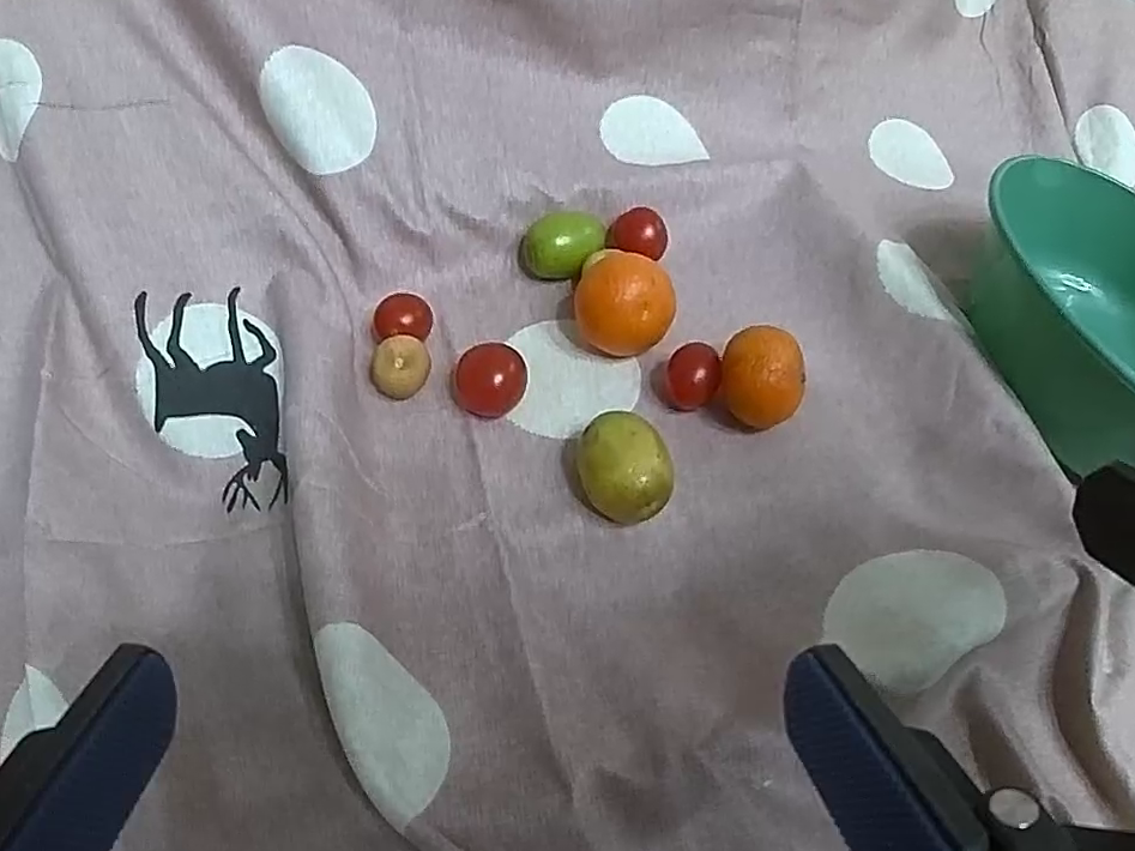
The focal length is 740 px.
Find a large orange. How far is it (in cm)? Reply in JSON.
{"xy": [626, 305], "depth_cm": 30.4}
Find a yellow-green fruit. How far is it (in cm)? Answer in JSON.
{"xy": [622, 466], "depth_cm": 25.9}
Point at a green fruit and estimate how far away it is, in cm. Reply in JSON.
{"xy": [562, 245], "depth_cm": 34.8}
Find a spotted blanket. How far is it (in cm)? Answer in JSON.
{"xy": [608, 20], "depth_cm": 36.4}
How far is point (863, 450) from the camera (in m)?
0.28
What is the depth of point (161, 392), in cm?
29.2
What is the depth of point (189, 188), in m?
0.31
